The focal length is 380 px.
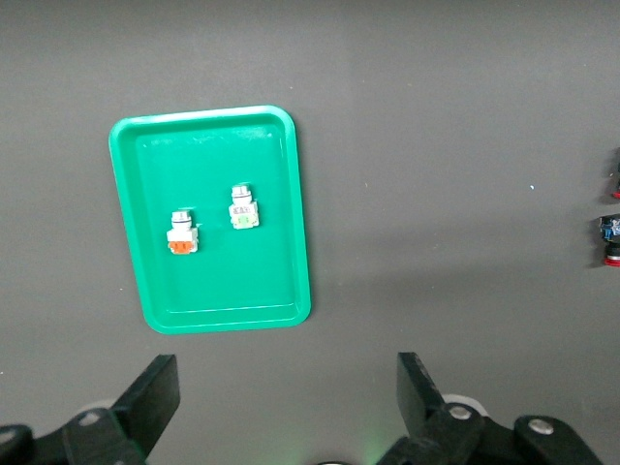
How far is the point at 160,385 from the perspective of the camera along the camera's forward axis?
13.3cm

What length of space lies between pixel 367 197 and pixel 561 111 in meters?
0.30

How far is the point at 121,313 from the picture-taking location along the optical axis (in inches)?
24.31

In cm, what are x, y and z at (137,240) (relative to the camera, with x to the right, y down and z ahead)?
(-26.3, 0.6, 55.9)

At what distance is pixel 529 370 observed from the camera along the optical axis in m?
0.63

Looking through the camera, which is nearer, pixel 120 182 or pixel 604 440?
pixel 120 182

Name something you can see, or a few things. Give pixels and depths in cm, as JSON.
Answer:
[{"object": "green tray", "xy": [208, 292], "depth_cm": 60.5}]

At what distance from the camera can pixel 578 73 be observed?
52.1 cm

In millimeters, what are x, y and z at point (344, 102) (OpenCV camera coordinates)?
(45, -192, 535)

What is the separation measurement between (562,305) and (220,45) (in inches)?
25.94

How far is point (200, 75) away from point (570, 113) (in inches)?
20.92

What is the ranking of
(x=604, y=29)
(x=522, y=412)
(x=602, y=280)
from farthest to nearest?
(x=522, y=412) → (x=602, y=280) → (x=604, y=29)

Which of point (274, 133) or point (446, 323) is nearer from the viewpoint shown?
point (274, 133)

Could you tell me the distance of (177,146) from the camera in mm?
551

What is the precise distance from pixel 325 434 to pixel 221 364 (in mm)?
225

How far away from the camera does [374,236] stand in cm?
58.1

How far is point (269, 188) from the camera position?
1.852 feet

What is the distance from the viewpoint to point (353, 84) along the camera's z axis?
0.53 metres
